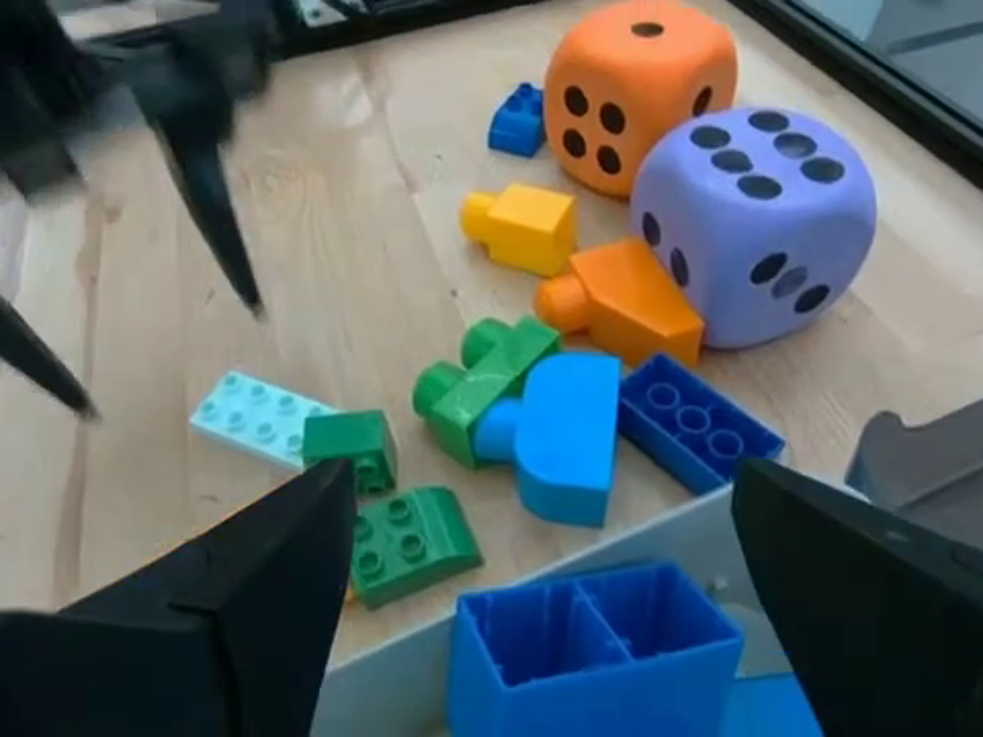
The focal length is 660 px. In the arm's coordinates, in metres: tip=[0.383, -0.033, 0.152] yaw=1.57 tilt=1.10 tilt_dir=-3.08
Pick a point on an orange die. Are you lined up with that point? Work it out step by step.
Orange die: at (642, 91)
Spot straight below the gripper: (561, 646)
Offset right in the picture: about 0.059 m
Offset up in the picture: about 0.264 m
Picture right, in the arm's axes = (cos(yaw), sin(yaw)) = (cos(1.57), sin(1.57)) = (0.001, 1.000)
Picture up, in the arm's axes = (-sin(yaw), cos(yaw)) = (-1.000, 0.001)
Move = offset right * picture right + offset up * picture up = 0.059 * (0.001, 1.000) + 0.264 * (-1.000, 0.001) = (-0.264, 0.059) m
Goal = tip + move = (0.383, -0.033) + (-0.264, 0.059) = (0.119, 0.026) m
Distance to move = sqrt((-0.264)^2 + 0.059^2) = 0.271 m
Lined up (within 0.02 m)? 0.271 >= 0.02, so no
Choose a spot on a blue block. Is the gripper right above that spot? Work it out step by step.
Blue block: at (592, 627)
Spot straight below the gripper: (561, 646)
Offset right in the picture: about 0.008 m
Offset up in the picture: about 0.002 m
Picture right, in the arm's axes = (cos(yaw), sin(yaw)) = (cos(1.57), sin(1.57)) = (0.001, 1.000)
Picture up, in the arm's axes = (-sin(yaw), cos(yaw)) = (-1.000, 0.001)
Move = offset right * picture right + offset up * picture up = 0.008 * (0.001, 1.000) + 0.002 * (-1.000, 0.001) = (-0.002, 0.008) m
Goal = tip + move = (0.383, -0.033) + (-0.002, 0.008) = (0.381, -0.025) m
Distance to move = sqrt((-0.002)^2 + 0.008^2) = 0.008 m
Lined up (within 0.02 m)? 0.008 < 0.02, so yes
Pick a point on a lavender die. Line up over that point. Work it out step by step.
Lavender die: at (754, 215)
Spot straight below the gripper: (561, 646)
Offset right in the picture: about 0.086 m
Offset up in the picture: about 0.156 m
Picture right, in the arm's axes = (cos(yaw), sin(yaw)) = (cos(1.57), sin(1.57)) = (0.001, 1.000)
Picture up, in the arm's axes = (-sin(yaw), cos(yaw)) = (-1.000, 0.001)
Move = offset right * picture right + offset up * picture up = 0.086 * (0.001, 1.000) + 0.156 * (-1.000, 0.001) = (-0.156, 0.086) m
Goal = tip + move = (0.383, -0.033) + (-0.156, 0.086) = (0.227, 0.053) m
Distance to move = sqrt((-0.156)^2 + 0.086^2) = 0.178 m
Lined up before the move (within 0.02 m)? 0.178 >= 0.02, so no
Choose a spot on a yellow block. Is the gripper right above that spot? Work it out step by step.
Yellow block: at (525, 218)
Spot straight below the gripper: (561, 646)
Offset right in the picture: about -0.003 m
Offset up in the picture: about 0.223 m
Picture right, in the arm's axes = (cos(yaw), sin(yaw)) = (cos(1.57), sin(1.57)) = (0.001, 1.000)
Picture up, in the arm's axes = (-sin(yaw), cos(yaw)) = (-1.000, 0.001)
Move = offset right * picture right + offset up * picture up = -0.003 * (0.001, 1.000) + 0.223 * (-1.000, 0.001) = (-0.223, -0.003) m
Goal = tip + move = (0.383, -0.033) + (-0.223, -0.003) = (0.160, -0.036) m
Distance to move = sqrt((-0.223)^2 + (-0.003)^2) = 0.223 m
Lined up (within 0.02 m)? 0.223 >= 0.02, so no
